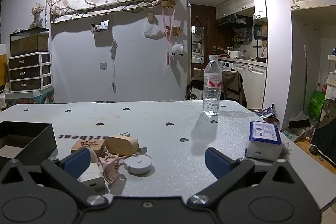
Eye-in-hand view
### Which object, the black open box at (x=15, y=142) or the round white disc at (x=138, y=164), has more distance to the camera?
I'd go with the black open box.

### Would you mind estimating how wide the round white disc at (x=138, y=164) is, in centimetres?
I'd say 5.4 centimetres.

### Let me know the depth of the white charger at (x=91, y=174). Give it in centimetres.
I'd estimate 28.8 centimetres.

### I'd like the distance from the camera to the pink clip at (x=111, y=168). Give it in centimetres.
31.2 centimetres.

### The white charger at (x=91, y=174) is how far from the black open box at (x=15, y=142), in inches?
Around 12.5 inches.

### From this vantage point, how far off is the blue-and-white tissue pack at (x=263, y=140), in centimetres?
Depth: 33.3 centimetres.

